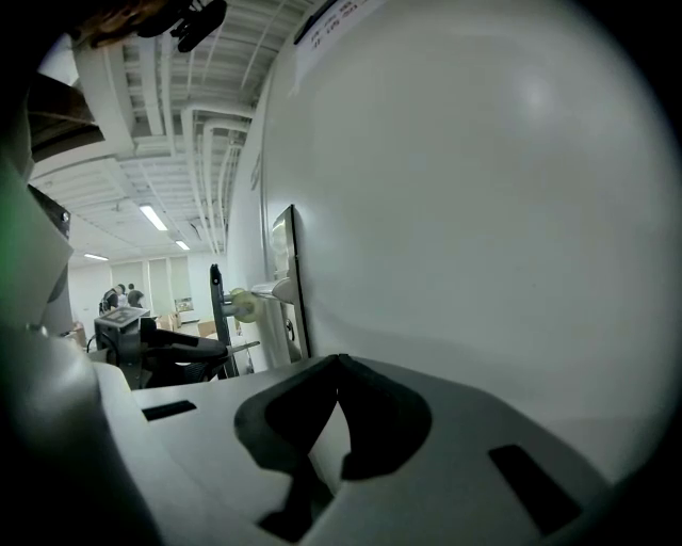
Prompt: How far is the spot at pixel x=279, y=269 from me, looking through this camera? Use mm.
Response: 268 mm

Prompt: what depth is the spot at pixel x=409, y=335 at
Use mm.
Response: 119 mm

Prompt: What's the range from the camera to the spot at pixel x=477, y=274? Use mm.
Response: 80 mm

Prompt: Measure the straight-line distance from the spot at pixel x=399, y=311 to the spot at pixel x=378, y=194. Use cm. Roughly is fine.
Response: 10 cm

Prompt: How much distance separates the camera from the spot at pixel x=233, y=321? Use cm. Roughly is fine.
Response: 247 cm

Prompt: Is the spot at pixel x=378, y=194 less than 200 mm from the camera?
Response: yes

